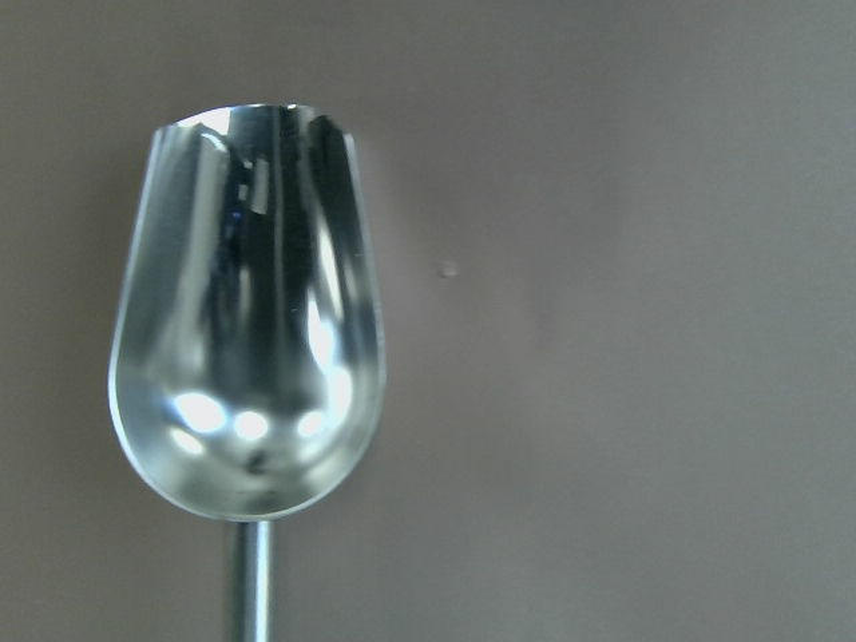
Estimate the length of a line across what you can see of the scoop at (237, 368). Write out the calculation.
True span ≈ 11.2 cm
Opposite edges: (113, 350), (383, 389)
Apparent span = √((383 - 113)² + (389 - 350)²) = 273 px
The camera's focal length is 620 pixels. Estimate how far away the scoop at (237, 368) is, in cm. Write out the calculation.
Distance from the camera = focal length · true span / apparent span = 620 · 11.2 / 273 = 25.4 cm
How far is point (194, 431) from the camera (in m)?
0.26
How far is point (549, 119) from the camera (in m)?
0.24
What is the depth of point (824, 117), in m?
0.23
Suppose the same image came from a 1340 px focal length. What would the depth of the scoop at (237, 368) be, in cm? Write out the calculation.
Distance from the camera = focal length · true span / apparent span = 1340 · 11.2 / 273 = 55.0 cm
